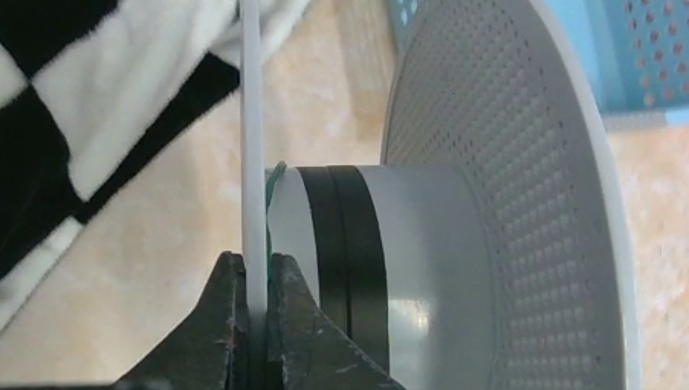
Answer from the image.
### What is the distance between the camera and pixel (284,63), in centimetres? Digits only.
44.6

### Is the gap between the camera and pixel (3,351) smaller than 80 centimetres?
Yes

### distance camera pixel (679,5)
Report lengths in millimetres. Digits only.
498

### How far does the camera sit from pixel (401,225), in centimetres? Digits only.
17.5

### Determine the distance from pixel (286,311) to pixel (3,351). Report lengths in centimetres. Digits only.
32.0

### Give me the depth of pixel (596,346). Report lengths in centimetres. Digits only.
12.5

